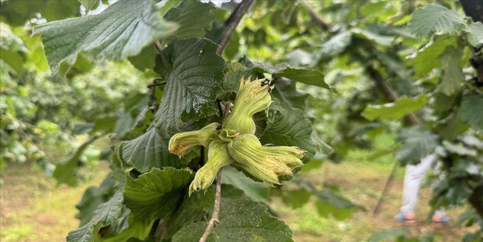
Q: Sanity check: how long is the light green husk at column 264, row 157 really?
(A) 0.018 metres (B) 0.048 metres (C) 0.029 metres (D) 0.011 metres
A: B
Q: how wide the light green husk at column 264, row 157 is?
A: 0.021 metres
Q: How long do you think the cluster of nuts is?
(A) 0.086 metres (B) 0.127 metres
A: A
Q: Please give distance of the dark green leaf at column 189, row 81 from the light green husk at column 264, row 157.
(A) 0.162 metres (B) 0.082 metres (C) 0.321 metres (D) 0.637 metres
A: B
